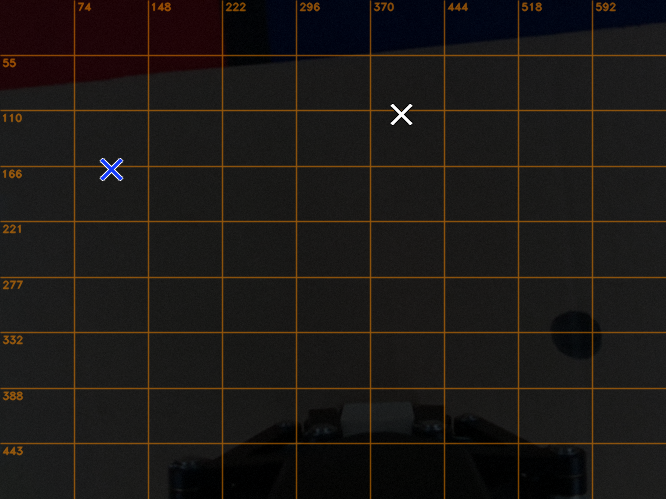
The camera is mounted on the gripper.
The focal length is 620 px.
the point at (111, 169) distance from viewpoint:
0.293 metres
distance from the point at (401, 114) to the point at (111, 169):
0.133 metres
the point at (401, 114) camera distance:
0.281 metres
